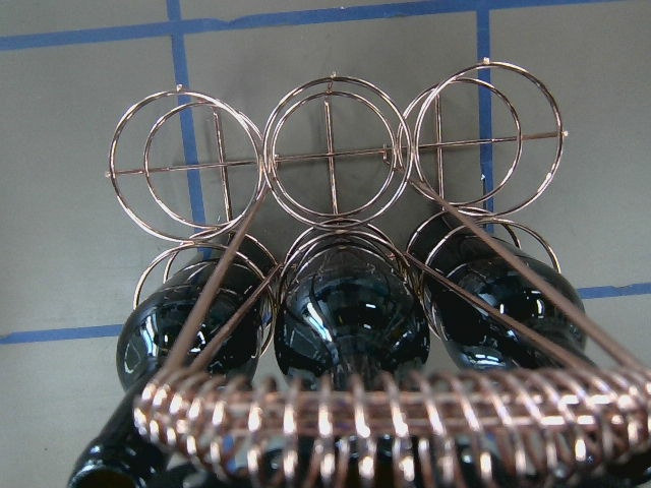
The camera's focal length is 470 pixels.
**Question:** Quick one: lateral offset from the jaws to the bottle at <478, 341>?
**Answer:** From here, 2.5 inches to the right.

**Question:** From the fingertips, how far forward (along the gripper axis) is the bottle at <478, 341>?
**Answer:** 3.2 inches.

